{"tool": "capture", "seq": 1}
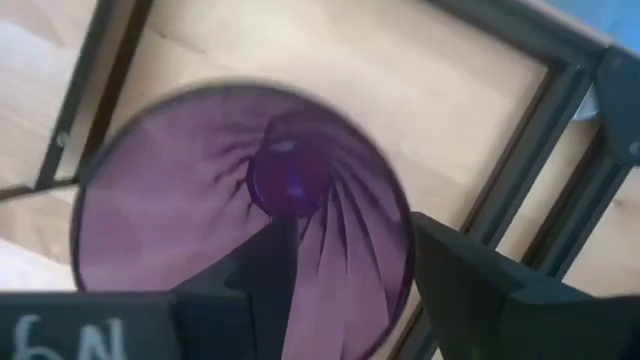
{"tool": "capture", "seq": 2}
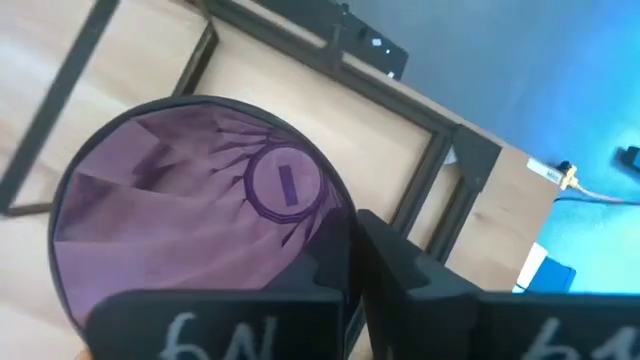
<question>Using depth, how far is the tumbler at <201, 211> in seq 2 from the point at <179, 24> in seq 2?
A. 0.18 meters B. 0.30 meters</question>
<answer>B</answer>
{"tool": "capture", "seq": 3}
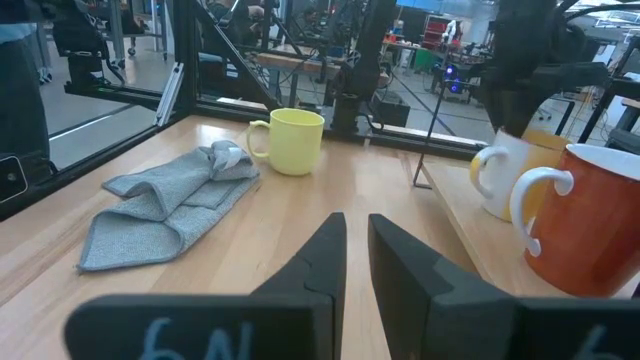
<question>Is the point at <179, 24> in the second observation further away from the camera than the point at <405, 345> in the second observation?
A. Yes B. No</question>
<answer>A</answer>
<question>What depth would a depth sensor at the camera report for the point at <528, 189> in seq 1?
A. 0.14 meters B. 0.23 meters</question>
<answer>B</answer>
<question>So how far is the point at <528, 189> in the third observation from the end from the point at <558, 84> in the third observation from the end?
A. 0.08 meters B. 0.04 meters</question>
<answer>A</answer>
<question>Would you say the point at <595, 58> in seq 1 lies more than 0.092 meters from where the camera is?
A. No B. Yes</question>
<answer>B</answer>
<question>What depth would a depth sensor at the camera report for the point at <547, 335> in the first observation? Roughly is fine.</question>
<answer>0.05 meters</answer>
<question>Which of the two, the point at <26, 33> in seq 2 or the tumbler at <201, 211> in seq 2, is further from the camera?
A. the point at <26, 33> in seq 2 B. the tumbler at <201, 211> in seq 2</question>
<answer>A</answer>
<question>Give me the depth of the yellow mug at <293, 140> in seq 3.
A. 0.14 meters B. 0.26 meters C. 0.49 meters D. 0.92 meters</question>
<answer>C</answer>
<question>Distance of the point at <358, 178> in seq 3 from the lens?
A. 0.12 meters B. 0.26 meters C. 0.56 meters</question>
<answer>C</answer>
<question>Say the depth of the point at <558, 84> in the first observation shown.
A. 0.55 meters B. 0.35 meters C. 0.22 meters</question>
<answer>C</answer>
